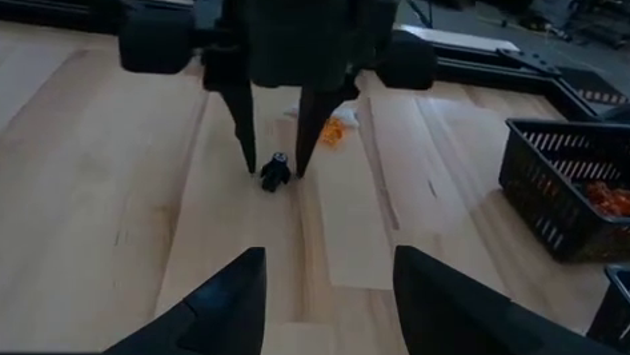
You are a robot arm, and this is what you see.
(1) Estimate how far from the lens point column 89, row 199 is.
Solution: 26.1 cm
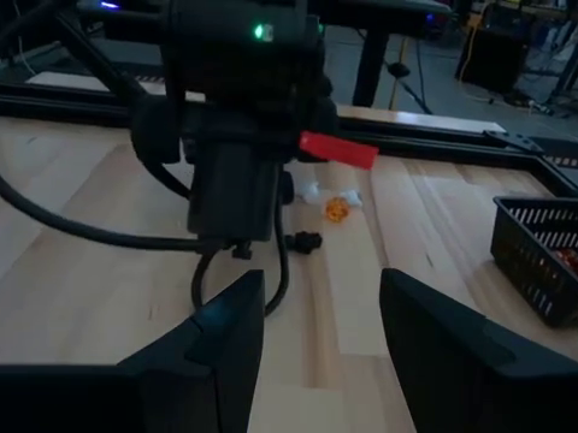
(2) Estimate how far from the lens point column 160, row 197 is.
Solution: 36.7 cm
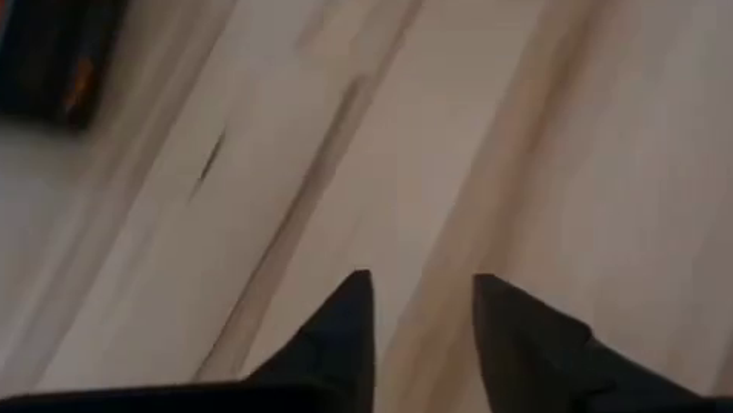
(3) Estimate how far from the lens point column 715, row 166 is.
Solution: 14.9 cm
